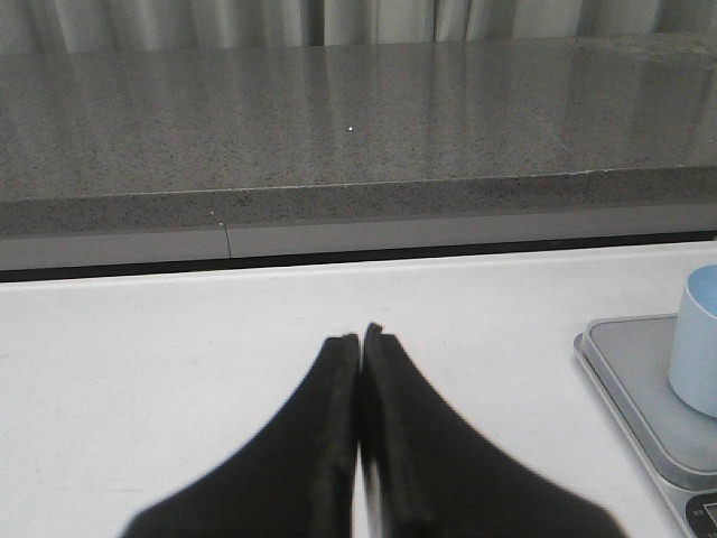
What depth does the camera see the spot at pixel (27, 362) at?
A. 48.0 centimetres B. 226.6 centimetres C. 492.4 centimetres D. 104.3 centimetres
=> A
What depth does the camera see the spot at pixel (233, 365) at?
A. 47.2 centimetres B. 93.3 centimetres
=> A
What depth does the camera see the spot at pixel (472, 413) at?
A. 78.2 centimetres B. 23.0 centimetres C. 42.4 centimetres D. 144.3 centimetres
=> C
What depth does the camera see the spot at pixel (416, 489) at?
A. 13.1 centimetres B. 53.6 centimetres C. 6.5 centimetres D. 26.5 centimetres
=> C
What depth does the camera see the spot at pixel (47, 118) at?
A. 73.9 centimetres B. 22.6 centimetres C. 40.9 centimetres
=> A
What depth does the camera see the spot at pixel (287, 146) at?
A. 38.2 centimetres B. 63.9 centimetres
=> B
